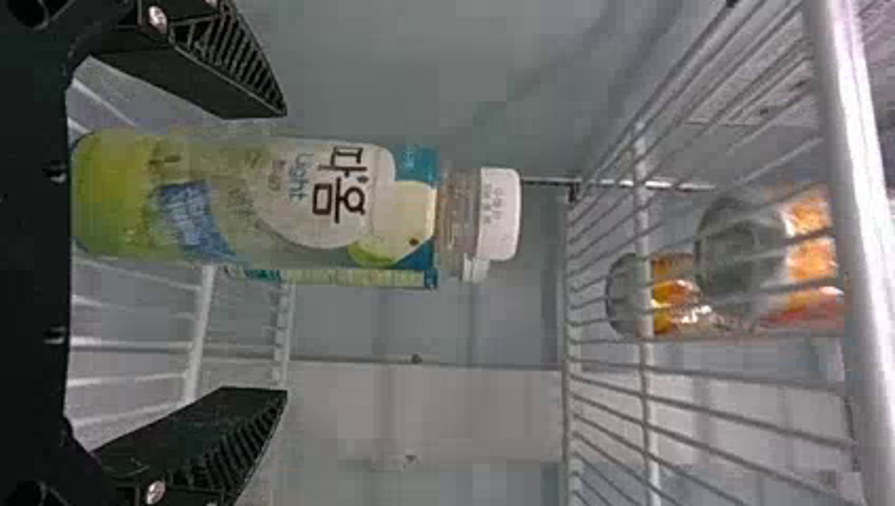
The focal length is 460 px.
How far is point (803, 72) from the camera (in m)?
0.284
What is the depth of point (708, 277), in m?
0.227
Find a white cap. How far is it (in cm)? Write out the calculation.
Location: (501, 184)
Endpoints: (496, 260), (503, 169)
Span in pixels = √((503 − 496)² + (260 − 169)²) = 91 px
Physical span ≈ 3.7 cm
Distance from the camera = focal length × physical span / span in pixels = 460 × 3.7 / 91 = 18.7 cm
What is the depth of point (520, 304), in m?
0.485
